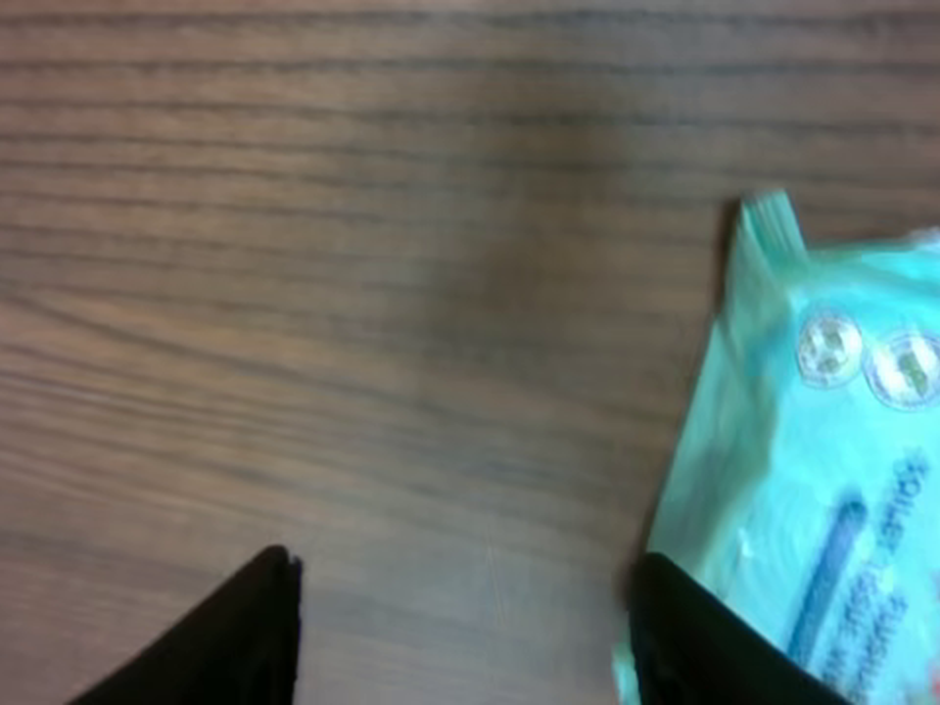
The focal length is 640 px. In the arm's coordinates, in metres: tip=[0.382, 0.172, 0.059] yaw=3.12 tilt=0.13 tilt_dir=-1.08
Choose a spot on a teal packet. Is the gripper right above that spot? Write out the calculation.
Teal packet: at (909, 361)
Where the gripper would land: (498, 412)
Offset right in the picture: about 0.087 m
Offset up in the picture: about 0.020 m
Picture right, in the arm's axes = (cos(yaw), sin(yaw)) = (cos(3.12), sin(3.12)) = (-1.000, 0.022)
Picture up, in the arm's axes = (-sin(yaw), cos(yaw)) = (-0.022, -1.000)
Move = offset right * picture right + offset up * picture up = 0.087 * (-1.000, 0.022) + 0.020 * (-0.022, -1.000) = (-0.087, -0.018) m
New position = tip + move = (0.382, 0.172) + (-0.087, -0.018) = (0.295, 0.154) m
Length of the move = sqrt((-0.087)^2 + (-0.018)^2) = 0.089 m
Lined up (within 0.02 m)? 0.089 >= 0.02, so no
